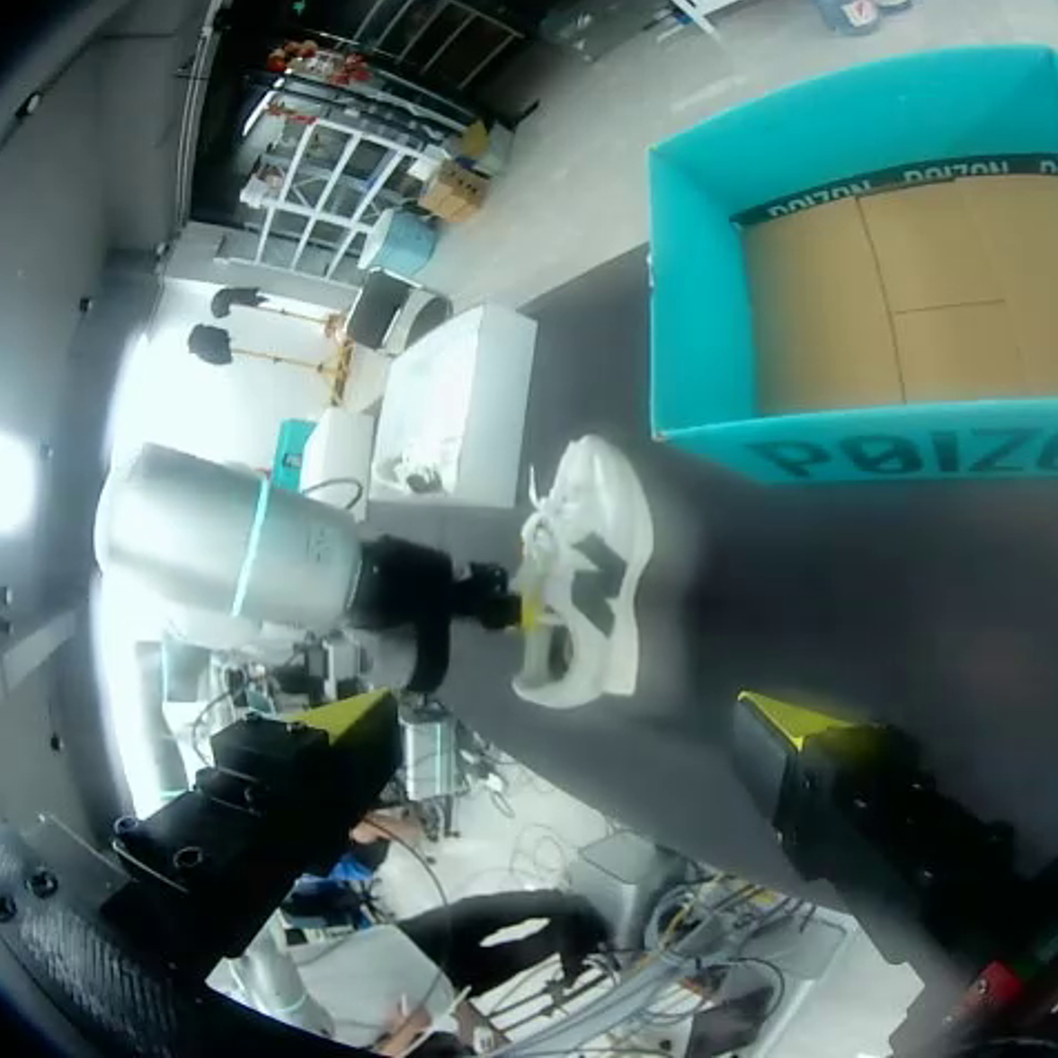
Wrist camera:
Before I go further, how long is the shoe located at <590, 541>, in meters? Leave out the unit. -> 0.275
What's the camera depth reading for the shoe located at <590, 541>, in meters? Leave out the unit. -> 0.457
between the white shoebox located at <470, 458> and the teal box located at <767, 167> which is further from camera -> white shoebox
